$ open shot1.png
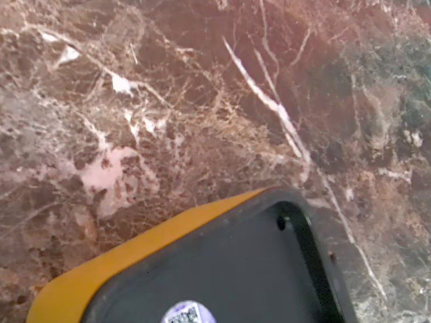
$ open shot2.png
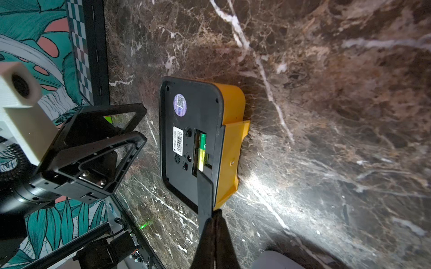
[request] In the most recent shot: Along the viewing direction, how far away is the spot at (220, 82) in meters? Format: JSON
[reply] {"estimate_m": 0.174}
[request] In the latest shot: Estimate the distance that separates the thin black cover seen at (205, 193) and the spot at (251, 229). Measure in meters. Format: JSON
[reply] {"estimate_m": 0.129}
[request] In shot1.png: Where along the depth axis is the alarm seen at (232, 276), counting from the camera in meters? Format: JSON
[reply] {"estimate_m": 0.115}
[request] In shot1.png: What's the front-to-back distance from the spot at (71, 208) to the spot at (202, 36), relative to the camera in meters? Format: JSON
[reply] {"estimate_m": 0.067}
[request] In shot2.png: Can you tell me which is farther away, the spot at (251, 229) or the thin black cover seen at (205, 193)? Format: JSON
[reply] {"estimate": "spot at (251, 229)"}
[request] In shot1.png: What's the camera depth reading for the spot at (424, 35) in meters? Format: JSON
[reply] {"estimate_m": 0.381}
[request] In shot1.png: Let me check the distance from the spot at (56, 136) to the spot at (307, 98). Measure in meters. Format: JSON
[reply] {"estimate_m": 0.157}
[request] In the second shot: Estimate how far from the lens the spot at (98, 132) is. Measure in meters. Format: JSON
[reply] {"estimate_m": 0.214}
